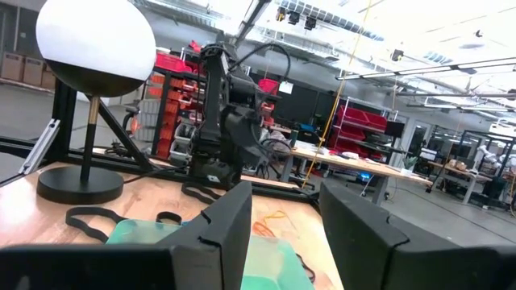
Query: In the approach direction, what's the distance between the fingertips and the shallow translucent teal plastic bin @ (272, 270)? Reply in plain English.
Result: Along the tool axis, the shallow translucent teal plastic bin @ (272, 270) sits beyond the tool tip by 23.1 centimetres.
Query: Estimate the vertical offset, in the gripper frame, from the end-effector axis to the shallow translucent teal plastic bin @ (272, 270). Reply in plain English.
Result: In the tool frame, the vertical correction needed to align with the shallow translucent teal plastic bin @ (272, 270) is 28.0 centimetres down.
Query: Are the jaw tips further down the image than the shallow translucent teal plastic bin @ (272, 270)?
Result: No.
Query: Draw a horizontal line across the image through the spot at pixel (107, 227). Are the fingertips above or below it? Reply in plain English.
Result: In the image, the fingertips are above the spot at pixel (107, 227).
